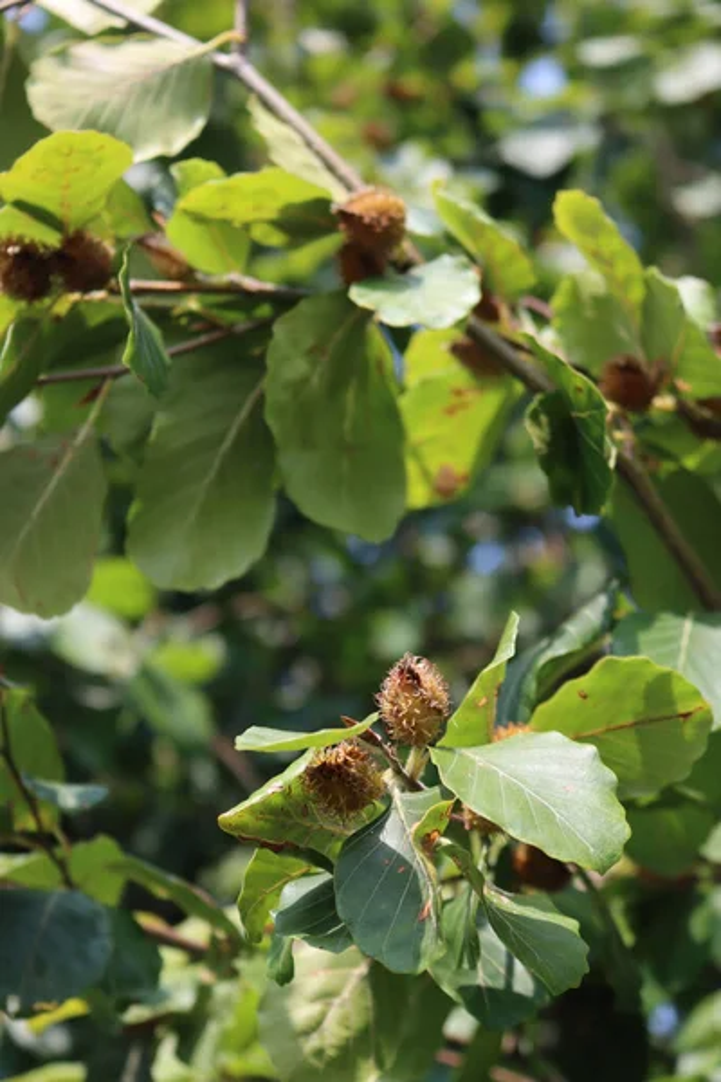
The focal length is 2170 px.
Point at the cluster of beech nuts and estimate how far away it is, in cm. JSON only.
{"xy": [370, 233], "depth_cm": 61.7}
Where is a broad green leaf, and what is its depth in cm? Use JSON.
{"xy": [336, 417], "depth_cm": 63.6}
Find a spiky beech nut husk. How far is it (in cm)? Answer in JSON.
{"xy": [413, 702], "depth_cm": 51.3}
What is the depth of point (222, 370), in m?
0.643
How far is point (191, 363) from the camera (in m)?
0.642
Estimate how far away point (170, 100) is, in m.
0.650
